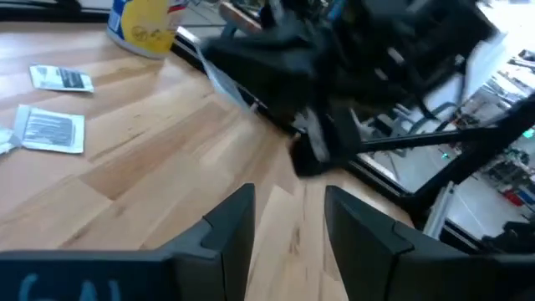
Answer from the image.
(1) Robot: what's my move to the white printed packet located at (53, 78) in my own frame, on all axes, in centimeters?
Solution: left by 25.9cm; up by 3.1cm; forward by 22.0cm
